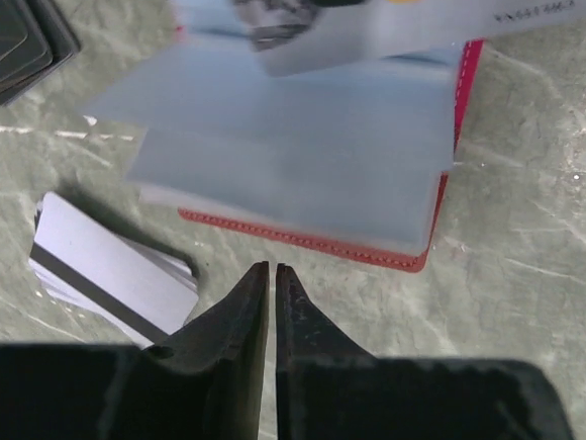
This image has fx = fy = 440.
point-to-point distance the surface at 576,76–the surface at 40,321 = 0.299 m
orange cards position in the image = no orange cards visible
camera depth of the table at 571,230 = 0.154 m
